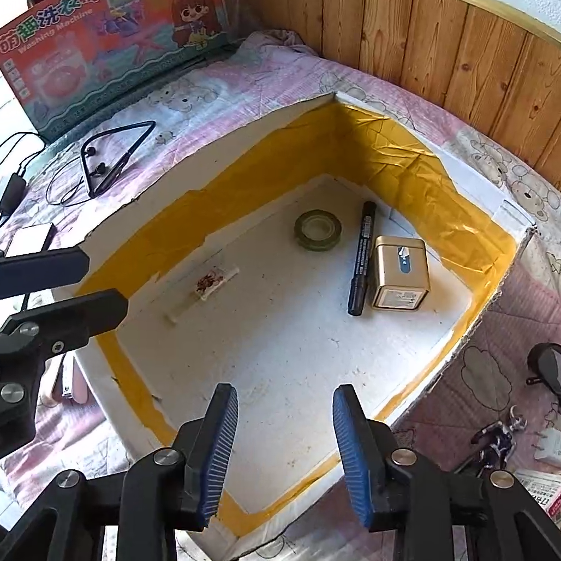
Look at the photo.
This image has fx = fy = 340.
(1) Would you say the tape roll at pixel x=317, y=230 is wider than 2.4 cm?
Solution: Yes.
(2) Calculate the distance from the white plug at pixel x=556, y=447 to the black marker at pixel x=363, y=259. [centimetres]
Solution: 26.6
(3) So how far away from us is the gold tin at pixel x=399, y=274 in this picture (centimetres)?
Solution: 26.3
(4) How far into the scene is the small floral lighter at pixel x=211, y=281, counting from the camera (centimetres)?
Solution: 31.0
